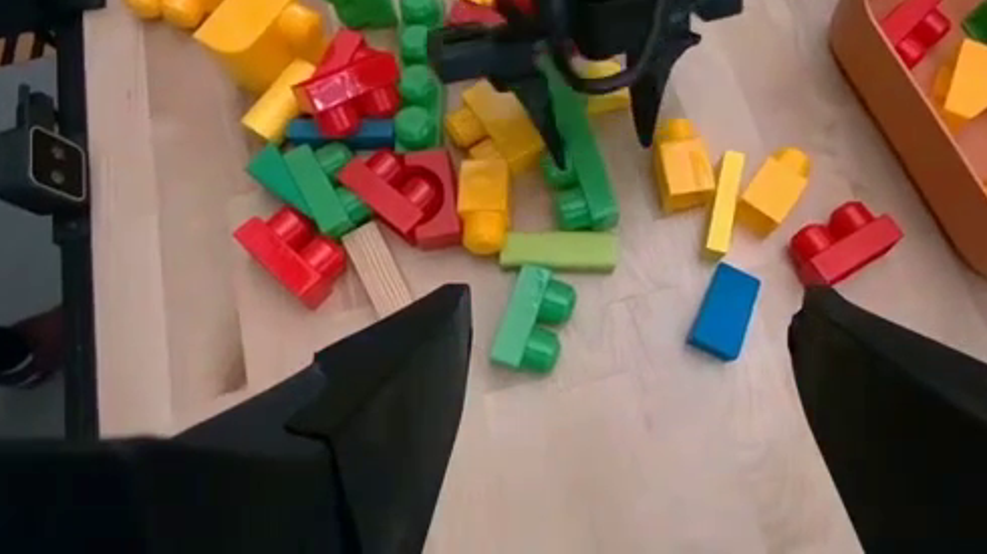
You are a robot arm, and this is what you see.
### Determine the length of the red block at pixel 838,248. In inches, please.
Approximately 2.6 inches

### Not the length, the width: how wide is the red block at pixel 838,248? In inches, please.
Approximately 1.5 inches

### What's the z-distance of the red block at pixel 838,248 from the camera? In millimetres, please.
Approximately 414 millimetres

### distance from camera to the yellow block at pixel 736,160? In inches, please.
Approximately 17.4 inches

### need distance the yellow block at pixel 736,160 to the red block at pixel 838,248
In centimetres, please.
Approximately 8.7 centimetres

